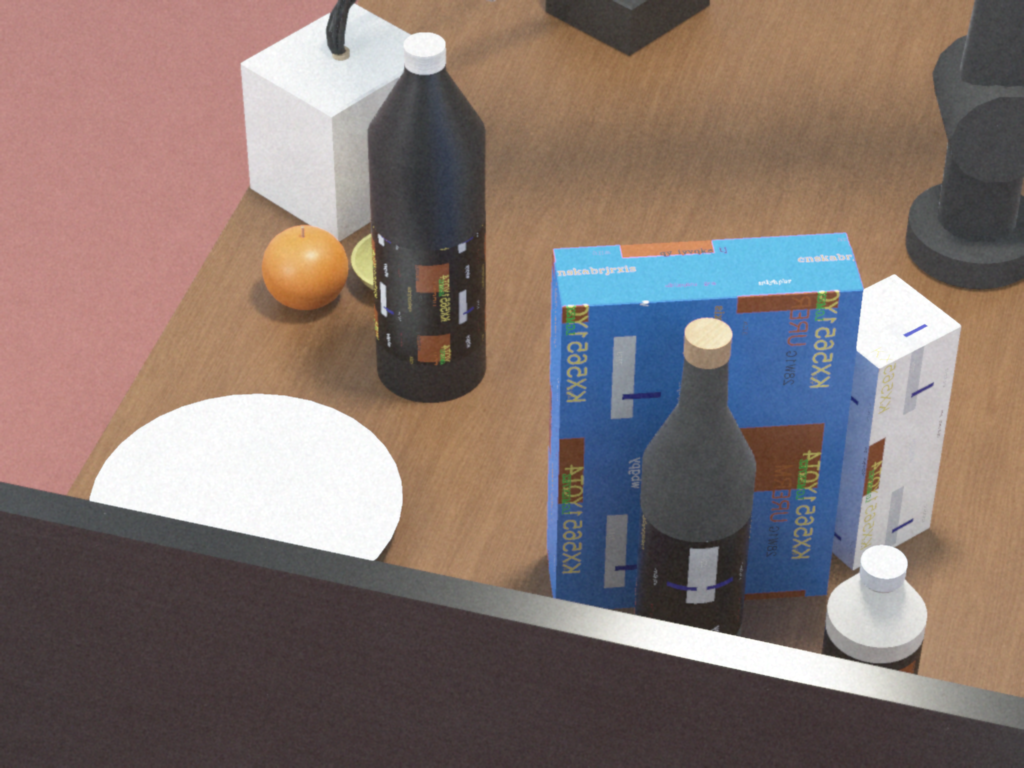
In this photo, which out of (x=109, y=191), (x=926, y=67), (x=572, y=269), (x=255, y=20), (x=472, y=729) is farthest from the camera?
(x=255, y=20)

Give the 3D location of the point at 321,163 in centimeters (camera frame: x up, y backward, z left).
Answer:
(18.3, -217.0, 15.8)

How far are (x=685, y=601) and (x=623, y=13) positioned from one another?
78.4 centimetres

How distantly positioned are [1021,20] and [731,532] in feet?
1.733

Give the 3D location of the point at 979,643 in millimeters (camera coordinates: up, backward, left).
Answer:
(-186, -1878, -336)

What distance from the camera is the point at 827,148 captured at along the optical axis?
7.602 feet

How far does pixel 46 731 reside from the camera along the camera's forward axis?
145.7 cm

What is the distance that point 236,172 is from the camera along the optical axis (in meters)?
3.293

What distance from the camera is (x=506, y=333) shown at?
2129 millimetres

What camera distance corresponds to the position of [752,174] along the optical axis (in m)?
2.289

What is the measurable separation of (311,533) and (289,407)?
0.126 metres

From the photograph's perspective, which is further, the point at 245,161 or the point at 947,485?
the point at 245,161

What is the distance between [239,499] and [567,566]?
0.274 meters

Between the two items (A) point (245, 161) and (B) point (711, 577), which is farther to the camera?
(A) point (245, 161)

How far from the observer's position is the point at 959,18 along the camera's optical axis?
2470 mm

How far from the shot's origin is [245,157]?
3317mm

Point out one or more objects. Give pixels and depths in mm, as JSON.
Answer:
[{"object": "box", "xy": [638, 388], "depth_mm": 1758}]

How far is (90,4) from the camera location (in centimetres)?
357.3
